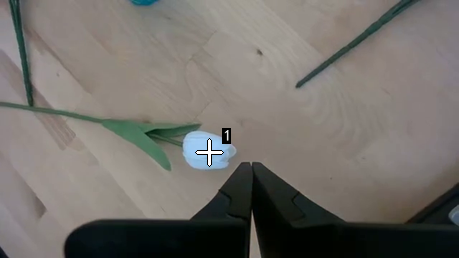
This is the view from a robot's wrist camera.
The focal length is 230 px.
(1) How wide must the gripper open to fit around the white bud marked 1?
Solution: about 4.4 cm
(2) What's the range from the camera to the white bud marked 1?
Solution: about 20.0 cm
